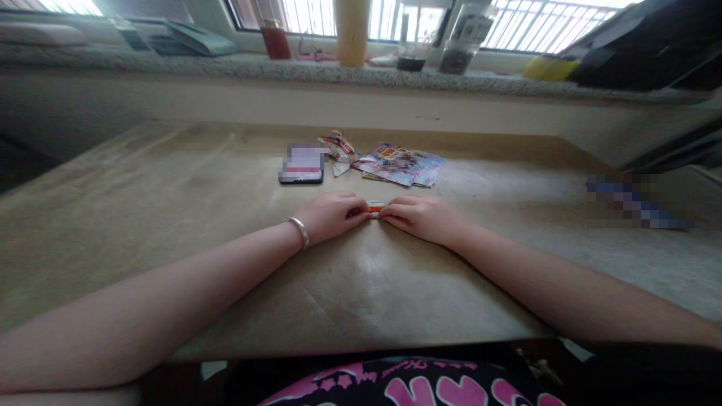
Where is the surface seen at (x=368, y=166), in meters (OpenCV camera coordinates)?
(0.004, -0.108, 0.387)

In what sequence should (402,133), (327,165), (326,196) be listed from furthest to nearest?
(402,133) → (327,165) → (326,196)

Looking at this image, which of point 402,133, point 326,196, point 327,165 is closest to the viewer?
point 326,196

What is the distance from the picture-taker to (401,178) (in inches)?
14.25

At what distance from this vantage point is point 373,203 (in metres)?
0.30

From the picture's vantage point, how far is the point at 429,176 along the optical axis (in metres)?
0.38

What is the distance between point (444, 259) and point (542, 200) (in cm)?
27.0

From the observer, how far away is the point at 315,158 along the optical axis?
40.7 centimetres

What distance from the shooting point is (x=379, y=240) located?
263 mm

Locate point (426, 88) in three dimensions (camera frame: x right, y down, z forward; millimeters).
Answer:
(137, -351, 411)

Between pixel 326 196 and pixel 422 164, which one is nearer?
pixel 326 196

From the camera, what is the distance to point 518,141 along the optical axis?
48.2 centimetres

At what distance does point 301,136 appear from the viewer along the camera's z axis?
45.4 centimetres

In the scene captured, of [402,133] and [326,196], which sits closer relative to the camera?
[326,196]

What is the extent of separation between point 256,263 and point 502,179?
47.6 cm

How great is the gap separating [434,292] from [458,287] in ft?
0.11

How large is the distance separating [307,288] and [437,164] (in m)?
0.39

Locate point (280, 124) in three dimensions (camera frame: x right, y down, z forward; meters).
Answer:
(-0.234, -0.289, 0.492)

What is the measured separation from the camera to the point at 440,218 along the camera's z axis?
0.726 ft

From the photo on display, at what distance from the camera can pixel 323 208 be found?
23.2 cm

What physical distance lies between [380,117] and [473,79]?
0.23 meters

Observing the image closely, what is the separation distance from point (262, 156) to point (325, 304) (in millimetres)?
381

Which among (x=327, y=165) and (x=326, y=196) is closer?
(x=326, y=196)
